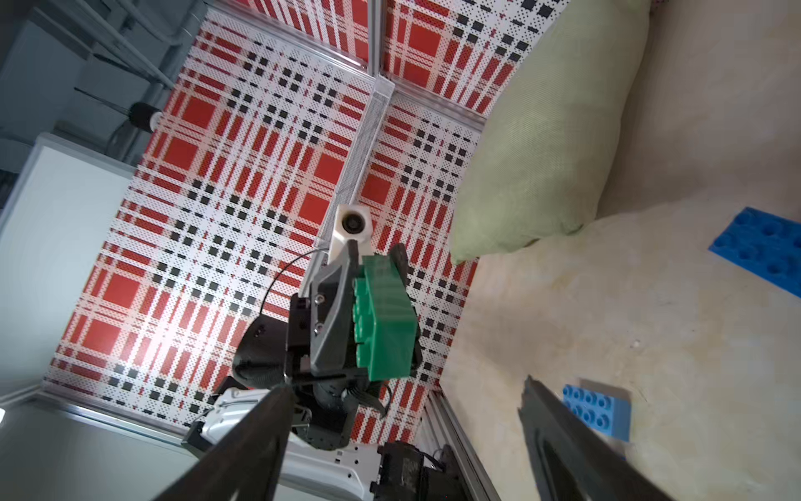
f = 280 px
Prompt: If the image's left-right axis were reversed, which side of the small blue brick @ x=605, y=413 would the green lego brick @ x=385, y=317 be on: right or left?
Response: Right.

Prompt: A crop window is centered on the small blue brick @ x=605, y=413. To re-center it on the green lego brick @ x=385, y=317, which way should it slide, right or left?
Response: Left.

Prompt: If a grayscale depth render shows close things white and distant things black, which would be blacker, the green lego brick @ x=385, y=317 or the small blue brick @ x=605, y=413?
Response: The small blue brick.

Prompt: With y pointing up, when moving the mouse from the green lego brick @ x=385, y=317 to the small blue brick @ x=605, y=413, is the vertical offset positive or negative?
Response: Negative.

